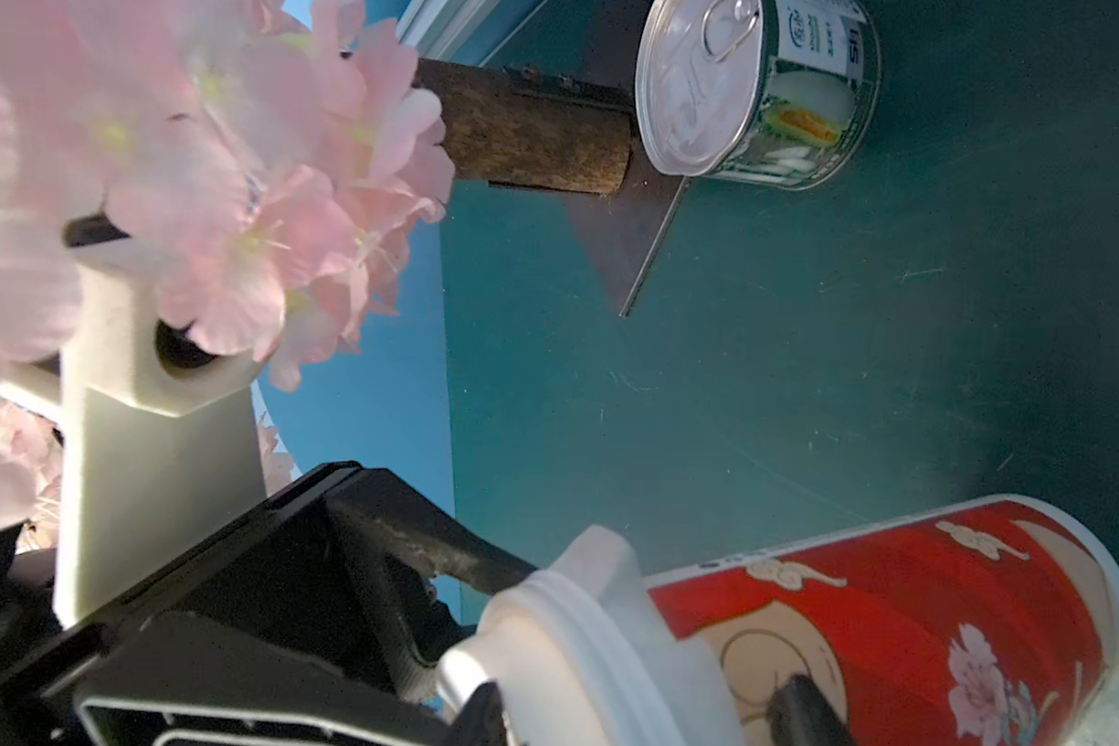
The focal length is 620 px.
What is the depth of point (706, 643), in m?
0.104
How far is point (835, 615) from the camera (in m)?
0.126
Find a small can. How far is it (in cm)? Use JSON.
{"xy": [759, 61], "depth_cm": 20.6}
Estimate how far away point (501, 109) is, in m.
0.325
